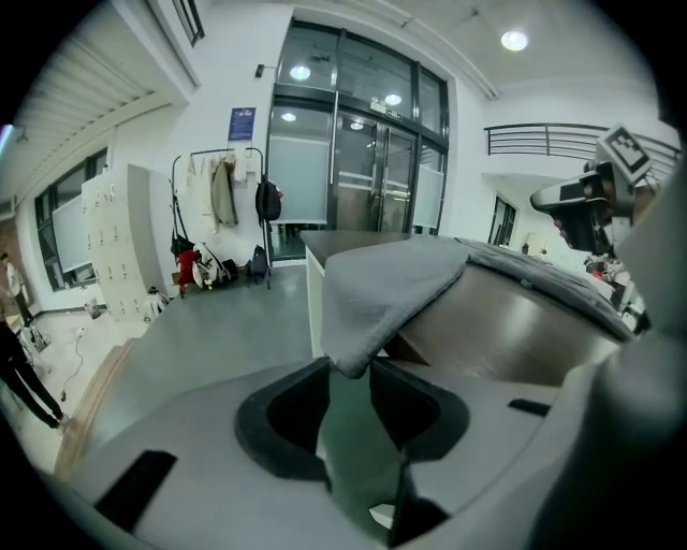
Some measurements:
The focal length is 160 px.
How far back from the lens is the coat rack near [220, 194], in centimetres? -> 118cm.
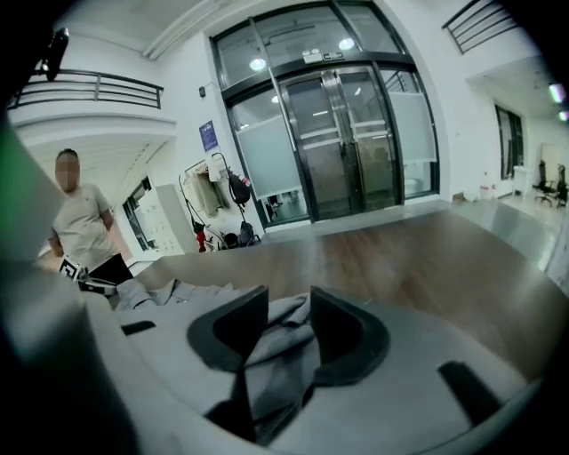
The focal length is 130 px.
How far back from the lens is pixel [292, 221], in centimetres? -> 241cm.
